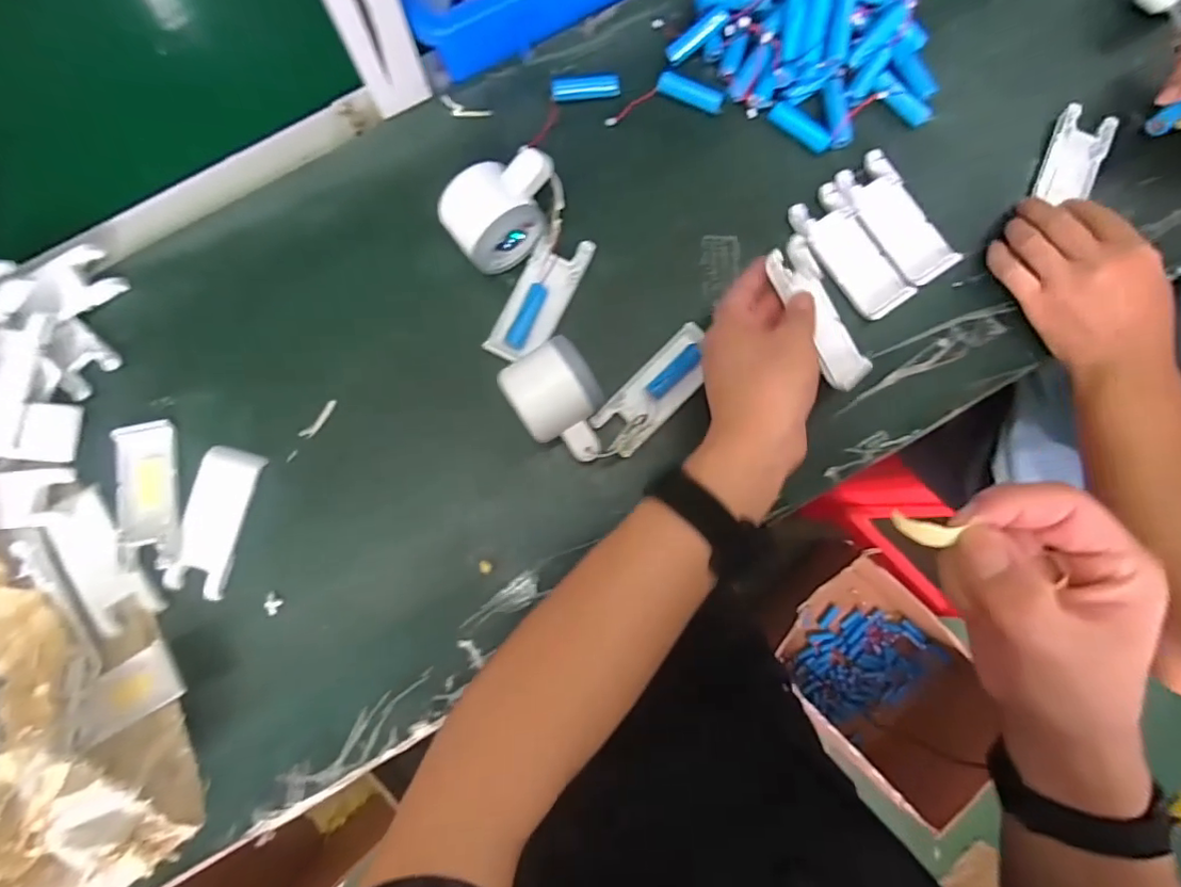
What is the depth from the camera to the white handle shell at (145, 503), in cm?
41.4
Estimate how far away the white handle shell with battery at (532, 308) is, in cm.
45.2
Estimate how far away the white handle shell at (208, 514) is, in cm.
41.9
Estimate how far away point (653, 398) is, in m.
0.417
